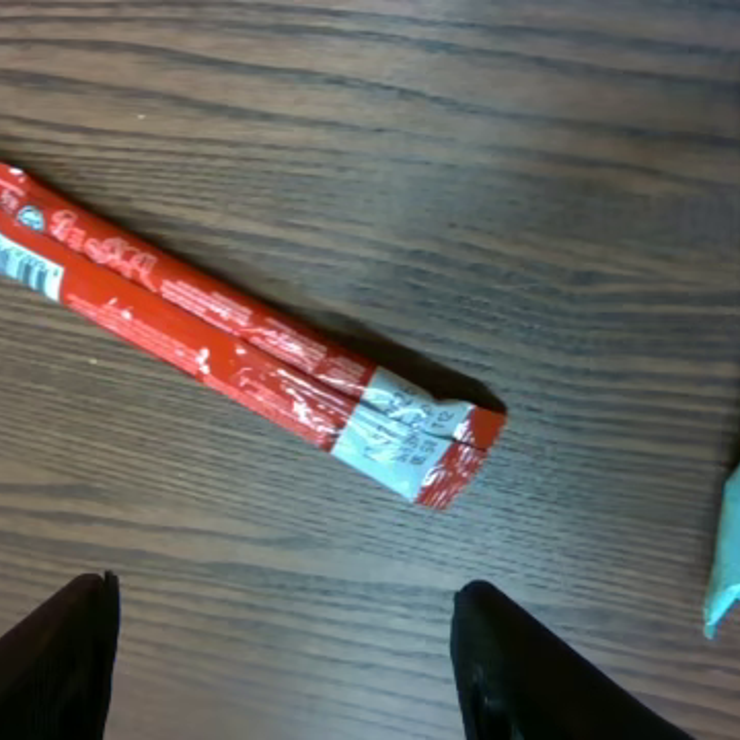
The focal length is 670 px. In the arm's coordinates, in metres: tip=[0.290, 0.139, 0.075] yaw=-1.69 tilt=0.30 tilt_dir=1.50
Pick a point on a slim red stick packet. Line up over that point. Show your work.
Slim red stick packet: at (410, 438)
Going straight down, the gripper lands at: (381, 385)
Error right in the image ≈ 0.008 m
Error up in the image ≈ -0.013 m
Image right, in the arm's axes = (cos(yaw), sin(yaw)) = (cos(-1.69), sin(-1.69)) = (-0.119, -0.993)
Image up, in the arm's axes = (-sin(yaw), cos(yaw)) = (0.993, -0.119)
Move = error right × image right + error up × image up = 0.008 × (-0.119, -0.993) + (-0.013) × (0.993, -0.119) = (-0.014, -0.006) m
Goal = tip + move = (0.290, 0.139) + (-0.014, -0.006) = (0.276, 0.133) m
Length of the move = √((-0.014)² + (-0.006)²) = 0.015 m
Lined up before moving (within 0.02 m)? 0.015 < 0.02, so yes
